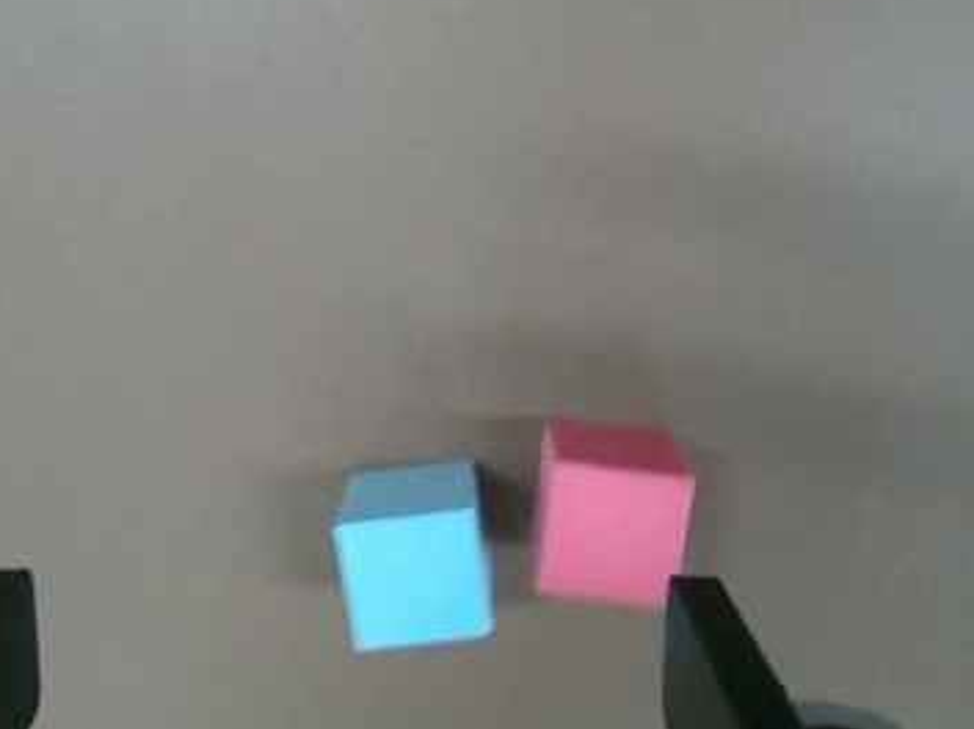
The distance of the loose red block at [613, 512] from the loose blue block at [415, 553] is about 3 inches.
